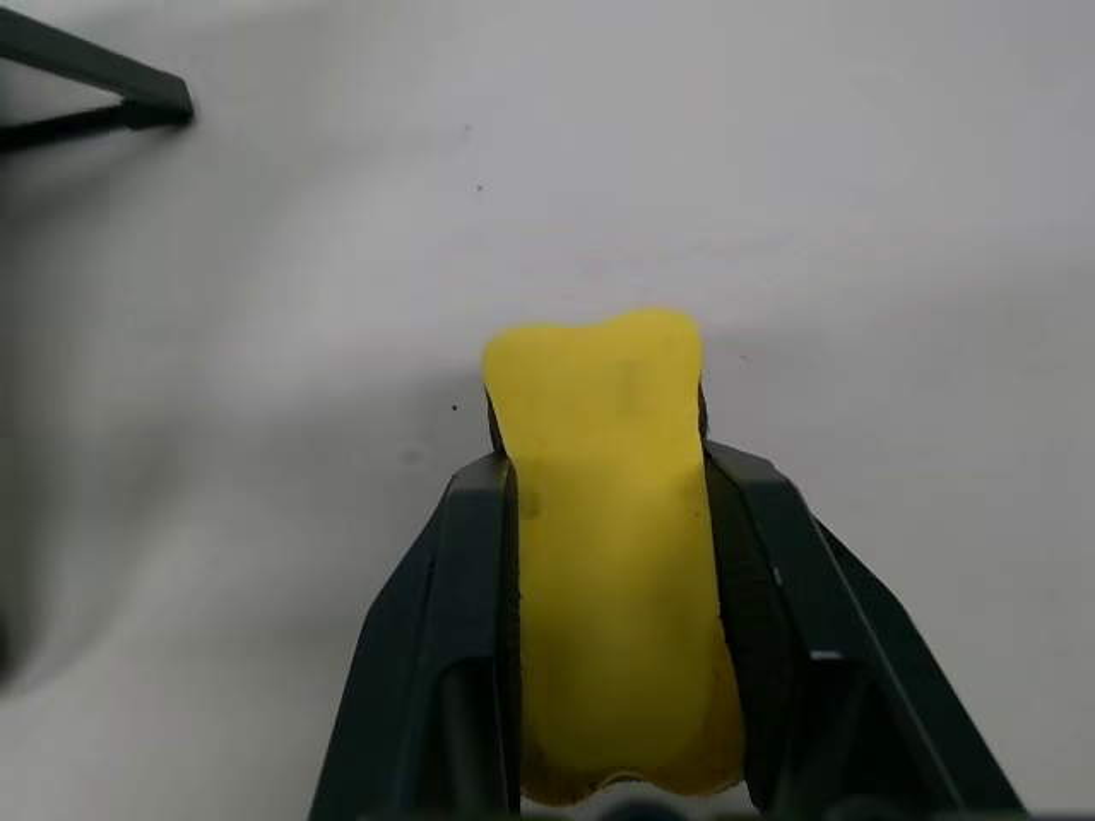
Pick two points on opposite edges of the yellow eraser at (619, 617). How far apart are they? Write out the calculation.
True size ~ 6.4 cm
Opposite edges: (592, 325), (635, 776)
Apparent size = sqrt((635 - 592)**2 + (776 - 325)**2) = 453 px
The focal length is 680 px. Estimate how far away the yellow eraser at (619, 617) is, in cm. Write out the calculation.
Distance = focal length * true size / apparent size = 680 * 6.4 / 453 = 9.6 cm
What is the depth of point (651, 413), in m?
0.097
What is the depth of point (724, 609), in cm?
8.2
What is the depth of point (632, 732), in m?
0.076
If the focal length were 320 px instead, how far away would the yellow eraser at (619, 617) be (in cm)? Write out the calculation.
Distance = focal length * true size / apparent size = 320 * 6.4 / 453 = 4.5 cm
